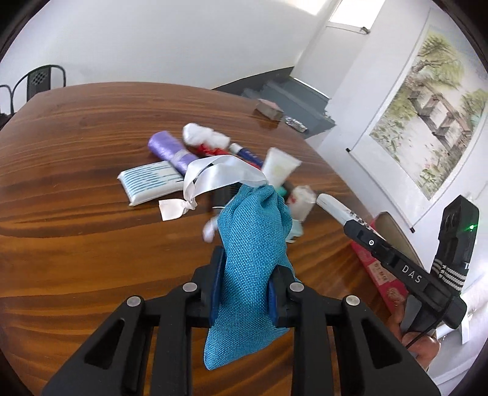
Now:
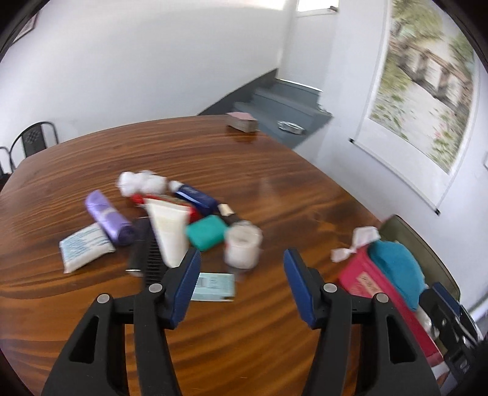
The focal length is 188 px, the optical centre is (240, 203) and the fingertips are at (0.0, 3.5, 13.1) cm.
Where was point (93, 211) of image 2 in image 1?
[160, 150]
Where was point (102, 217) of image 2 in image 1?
[176, 157]
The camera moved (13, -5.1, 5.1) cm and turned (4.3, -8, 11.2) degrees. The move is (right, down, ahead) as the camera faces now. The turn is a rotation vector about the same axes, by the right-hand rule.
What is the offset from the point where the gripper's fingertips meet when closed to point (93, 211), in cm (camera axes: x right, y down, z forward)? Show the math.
In image 1: (160, 150)
Lens distortion: too large to triangulate
Depth ~ 21.4 cm
Right of the camera ~ -21.7 cm
Down from the camera ~ 1.2 cm
Offset = (right, down, depth) - fingertips = (-21.7, 1.2, 21.4) - (0.0, 3.5, 13.1) = (-21.7, -2.3, 8.3) cm
Between the fingers? no
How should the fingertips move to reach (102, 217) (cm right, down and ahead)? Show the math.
In image 1: (176, 157)
Lens distortion: too large to triangulate
Depth ~ 20.6 cm
Right of the camera ~ -19.0 cm
Down from the camera ~ 2.0 cm
Offset = (right, down, depth) - fingertips = (-19.0, 2.0, 20.6) - (0.0, 3.5, 13.1) = (-19.0, -1.5, 7.5) cm
Between the fingers? no
